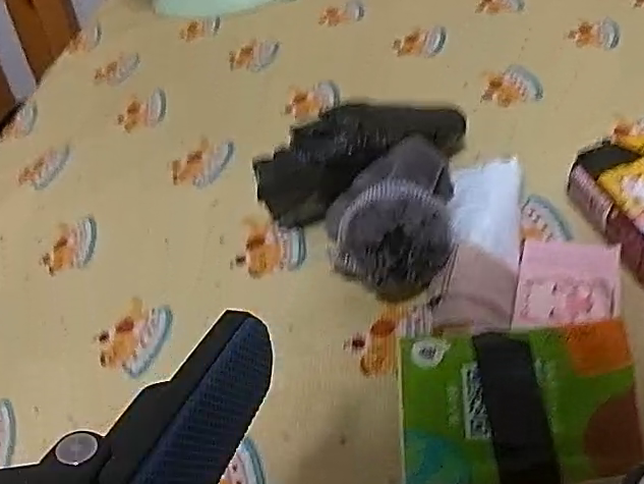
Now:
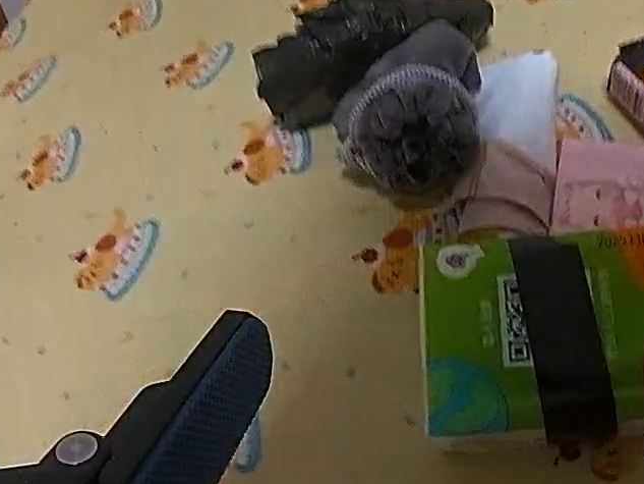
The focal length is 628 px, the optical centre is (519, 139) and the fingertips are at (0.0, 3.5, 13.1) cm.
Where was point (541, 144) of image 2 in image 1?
[506, 244]
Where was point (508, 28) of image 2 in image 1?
[480, 132]
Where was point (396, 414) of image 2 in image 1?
[380, 474]
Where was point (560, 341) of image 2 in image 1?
[514, 417]
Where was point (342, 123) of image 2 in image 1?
[332, 227]
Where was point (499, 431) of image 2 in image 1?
out of view
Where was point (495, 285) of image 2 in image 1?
[460, 373]
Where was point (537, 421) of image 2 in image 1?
[495, 483]
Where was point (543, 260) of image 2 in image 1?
[500, 353]
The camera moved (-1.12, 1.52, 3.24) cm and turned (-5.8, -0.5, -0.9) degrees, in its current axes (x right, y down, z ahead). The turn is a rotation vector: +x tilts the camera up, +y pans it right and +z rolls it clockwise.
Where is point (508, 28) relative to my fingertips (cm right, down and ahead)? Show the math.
In image 1: (480, 132)
Lens distortion: small
Without the rotation = (480, 132) rotated by (5.8, 0.5, 0.9) degrees = (486, 68)
Disparity in y = 68 - 28 = 40 px
Pixels from centre = 68 - 139 = -71 px
Depth = (focal length * move down - pixels from centre * move ahead) / disparity = (628 * 1.52 - (-71) * 3.24) / 40 = (954.56 - (-230.04)) / 40 = 1184.6 / 40 = 29.6 cm
Right of the camera = (x - centre x) * depth / focal length = (508 - 519) * 29.6 / 628 = -0.5 cm
Down from the camera = (y - centre y) * depth / focal length = (28 - 139) * 29.6 / 628 = -5.2 cm
From the fingertips = (right, down, depth) - fingertips = (-0.5, -5.2, 29.6) - (0.0, 3.5, 13.1) = (-0.5, -8.7, 16.5) cm
Would the fingertips close on that exact spot? no
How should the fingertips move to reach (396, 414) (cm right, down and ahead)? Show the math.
In image 1: (380, 474)
Lens distortion: too large to triangulate
Depth by eye: about 16.1 cm
Right of the camera: about -3.4 cm
Down from the camera: about 7.7 cm
From the fingertips = (right, down, depth) - fingertips = (-3.4, 7.7, 16.1) - (0.0, 3.5, 13.1) = (-3.4, 4.2, 3.0) cm
Would the fingertips close on that exact spot? no
